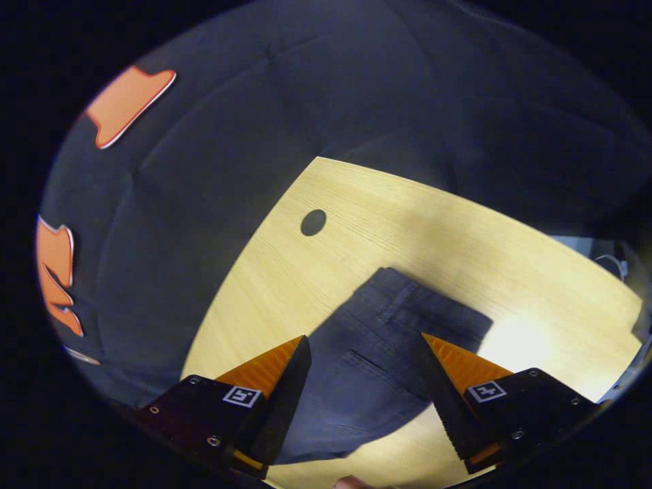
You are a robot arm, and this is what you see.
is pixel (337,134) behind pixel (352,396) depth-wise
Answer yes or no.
Yes.
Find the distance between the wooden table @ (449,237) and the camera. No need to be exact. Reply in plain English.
The camera's distance to the wooden table @ (449,237) comes out to 0.24 metres.
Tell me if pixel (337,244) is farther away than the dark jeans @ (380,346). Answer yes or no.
Yes.
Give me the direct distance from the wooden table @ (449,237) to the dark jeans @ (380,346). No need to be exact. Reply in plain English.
The segment joining the wooden table @ (449,237) and the dark jeans @ (380,346) has a length of 0.17 metres.
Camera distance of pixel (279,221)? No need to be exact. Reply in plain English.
The depth of pixel (279,221) is 0.45 metres.
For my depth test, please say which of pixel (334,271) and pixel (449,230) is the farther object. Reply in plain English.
When pixel (334,271) and pixel (449,230) are compared by camera distance, the farther is pixel (334,271).
